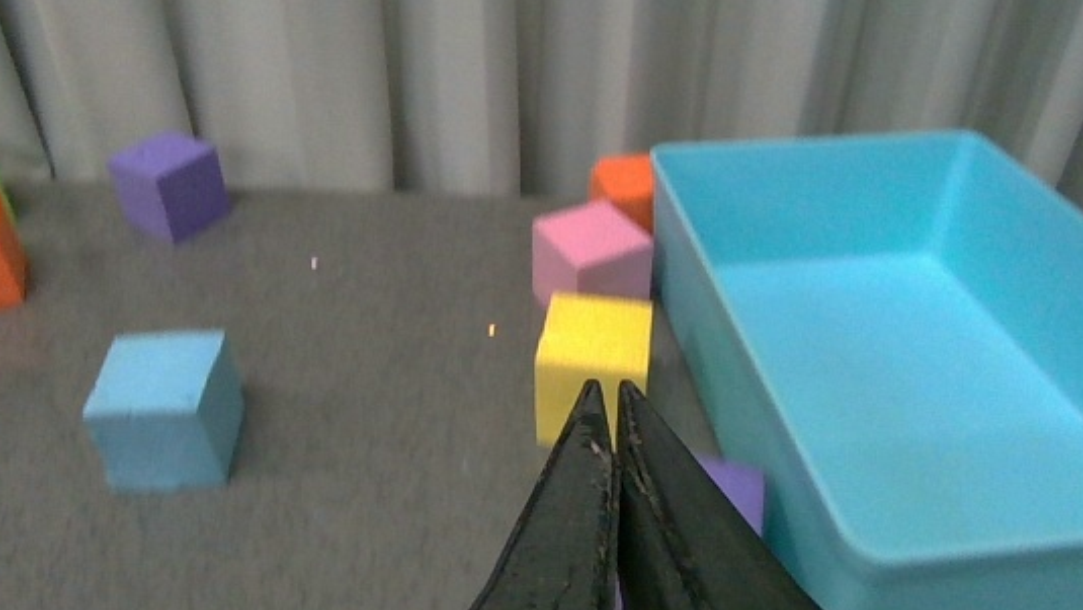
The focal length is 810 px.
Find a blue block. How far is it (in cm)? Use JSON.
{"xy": [162, 412], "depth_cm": 39.8}
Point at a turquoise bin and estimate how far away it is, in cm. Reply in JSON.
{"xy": [918, 337], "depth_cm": 52.9}
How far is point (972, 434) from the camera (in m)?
0.458
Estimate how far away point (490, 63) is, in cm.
64.5
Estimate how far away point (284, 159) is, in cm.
71.2
